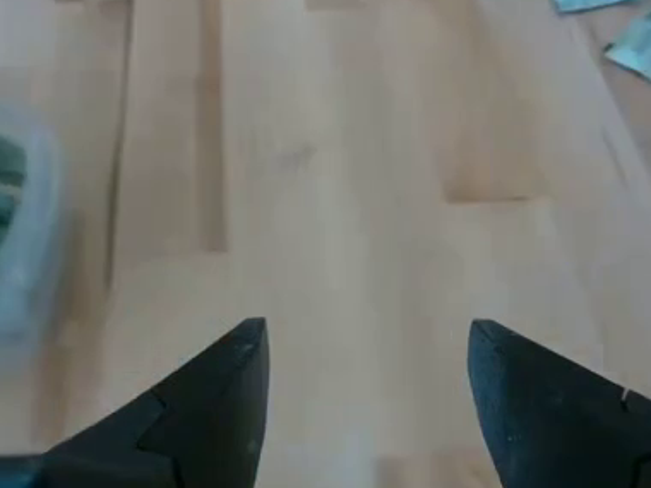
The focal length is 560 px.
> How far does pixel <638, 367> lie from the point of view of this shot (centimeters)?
Roughly 19.2 centimeters.
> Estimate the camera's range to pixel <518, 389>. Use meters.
Its depth is about 0.085 meters.
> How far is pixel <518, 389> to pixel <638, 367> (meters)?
I'd say 0.135 meters.
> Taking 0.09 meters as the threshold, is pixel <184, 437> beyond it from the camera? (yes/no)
No.
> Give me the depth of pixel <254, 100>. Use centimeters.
It's 24.9 centimeters away.
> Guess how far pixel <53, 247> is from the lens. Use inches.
Its depth is about 8.1 inches.
